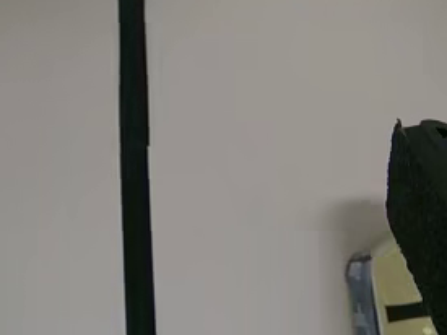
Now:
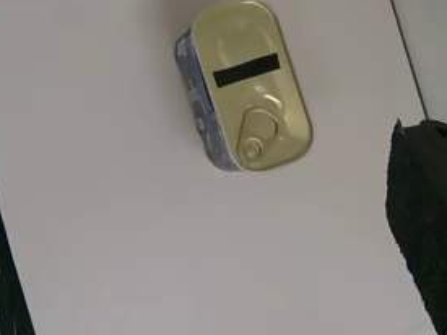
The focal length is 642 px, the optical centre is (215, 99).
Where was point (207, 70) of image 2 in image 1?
[380, 302]
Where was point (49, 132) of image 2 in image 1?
[217, 328]
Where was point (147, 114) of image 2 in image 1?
[309, 328]
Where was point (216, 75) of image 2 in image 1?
[389, 309]
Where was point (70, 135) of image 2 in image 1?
out of view
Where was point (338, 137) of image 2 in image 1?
out of view
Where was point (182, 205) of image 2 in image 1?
out of view
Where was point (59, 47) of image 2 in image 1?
[240, 248]
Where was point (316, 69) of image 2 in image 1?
out of view
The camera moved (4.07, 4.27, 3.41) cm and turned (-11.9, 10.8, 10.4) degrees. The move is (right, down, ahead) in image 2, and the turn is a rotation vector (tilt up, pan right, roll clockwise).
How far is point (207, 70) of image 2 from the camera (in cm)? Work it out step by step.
Same point in image 1: (380, 302)
Lens distortion: small
Corrected for the turn = (380, 302) rotated by (11.9, -10.8, -10.4) degrees = (272, 139)
Shift in y = 139 − 70 = 69 px
Pixels from centre = 139 − 99 = 40 px
Depth = (focal length × move down − pixels from centre × move ahead) / shift = (642 × 4.27 − 40 × 3.41) / 69 = (2741.34 − 136.4) / 69 = 2604.94 / 69 = 37.8 cm
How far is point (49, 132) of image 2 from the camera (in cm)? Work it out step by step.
Same point in image 1: (217, 328)
Lens distortion: small
Corrected for the turn = (217, 328) rotated by (11.9, -10.8, -10.4) degrees = (126, 195)
Shift in x = 126 − 49 = 77 px
Pixels from centre = 126 − 215 = -89 px
Depth = (focal length × move right − pixels from centre × move ahead) / shift = (642 × 4.07 − (-89) × 3.41) / 77 = (2612.94 − (-303.49)) / 77 = 2916.43 / 77 = 37.9 cm
